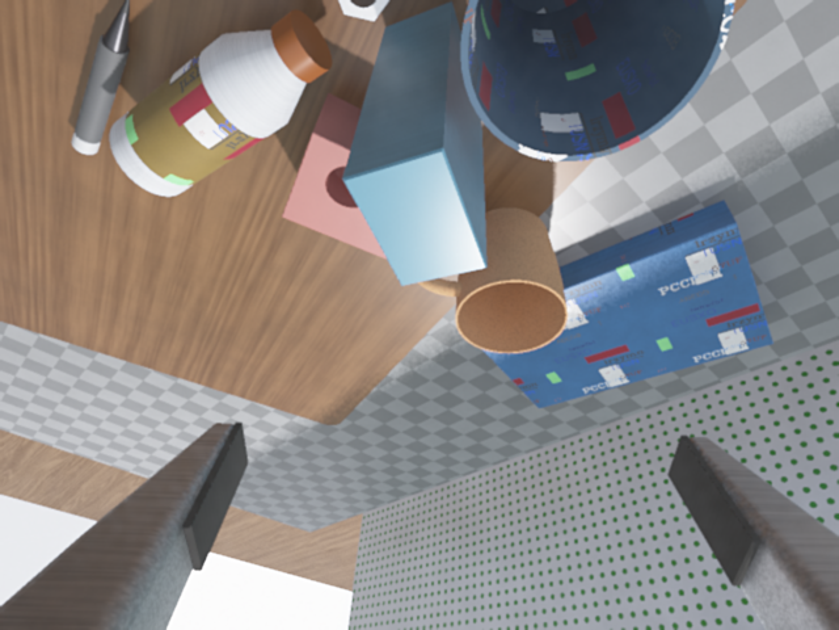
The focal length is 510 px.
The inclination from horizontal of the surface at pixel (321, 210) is 0 deg.
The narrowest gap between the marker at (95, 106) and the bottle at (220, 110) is 1.2cm.
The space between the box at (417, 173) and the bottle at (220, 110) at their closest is 2.8cm.
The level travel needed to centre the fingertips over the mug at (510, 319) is 15.7cm.
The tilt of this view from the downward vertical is 49 deg.
